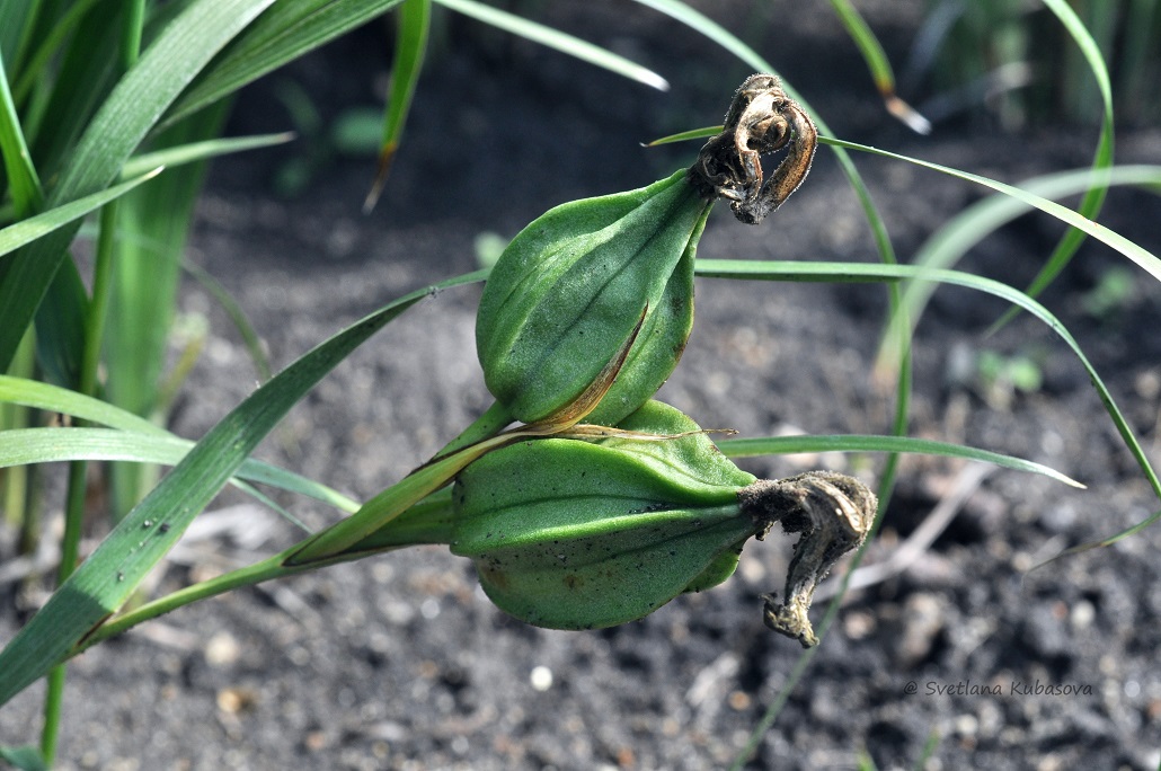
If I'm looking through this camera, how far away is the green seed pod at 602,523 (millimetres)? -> 176 mm
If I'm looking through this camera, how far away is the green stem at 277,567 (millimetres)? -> 193 mm
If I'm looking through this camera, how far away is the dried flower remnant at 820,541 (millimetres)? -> 173 mm
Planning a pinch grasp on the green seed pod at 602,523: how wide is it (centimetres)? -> 2.1 cm
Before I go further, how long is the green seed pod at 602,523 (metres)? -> 0.036 m
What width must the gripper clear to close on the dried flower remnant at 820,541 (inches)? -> 0.5 in
